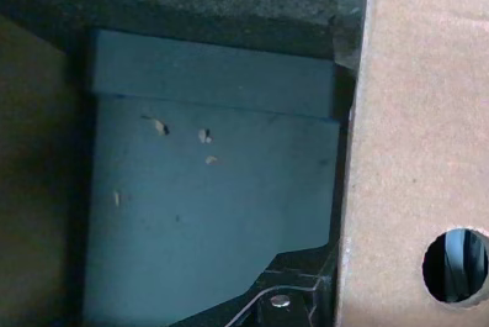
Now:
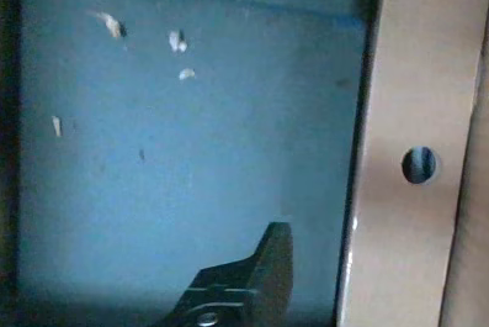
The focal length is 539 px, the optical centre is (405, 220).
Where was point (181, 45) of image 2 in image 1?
[207, 139]
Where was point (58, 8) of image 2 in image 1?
[121, 116]
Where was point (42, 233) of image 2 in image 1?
[101, 279]
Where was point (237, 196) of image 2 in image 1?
[246, 248]
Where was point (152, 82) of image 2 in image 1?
[185, 166]
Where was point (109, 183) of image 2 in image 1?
[151, 240]
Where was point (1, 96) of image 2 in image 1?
[75, 179]
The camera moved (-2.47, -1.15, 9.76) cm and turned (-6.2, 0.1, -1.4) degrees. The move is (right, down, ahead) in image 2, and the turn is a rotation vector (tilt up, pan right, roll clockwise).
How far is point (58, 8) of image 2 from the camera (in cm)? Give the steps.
Same point in image 1: (121, 116)
Lens distortion: small
Without the rotation = (121, 116) rotated by (6.2, -0.1, 1.4) degrees = (115, 47)
Parallax in x = 115 - 58 = 57 px
Pixels from centre = 115 - 405 = -290 px
Depth = (focal length * move right - pixels from centre * move ahead) / parallax = (539 * (-2.47) - (-290) * 9.76) / 57 = (-1331.33 - (-2830.4)) / 57 = 1499.07 / 57 = 26.3 cm
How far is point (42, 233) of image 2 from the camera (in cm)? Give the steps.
Same point in image 1: (101, 279)
Lens distortion: small
Without the rotation = (101, 279) rotated by (6.2, -0.1, 1.4) degrees = (101, 213)
Parallax in x = 101 - 42 = 59 px
Pixels from centre = 101 - 405 = -304 px
Depth = (focal length * move right - pixels from centre * move ahead) / parallax = (539 * (-2.47) - (-304) * 9.76) / 59 = (-1331.33 - (-2967.04)) / 59 = 1635.71 / 59 = 27.7 cm
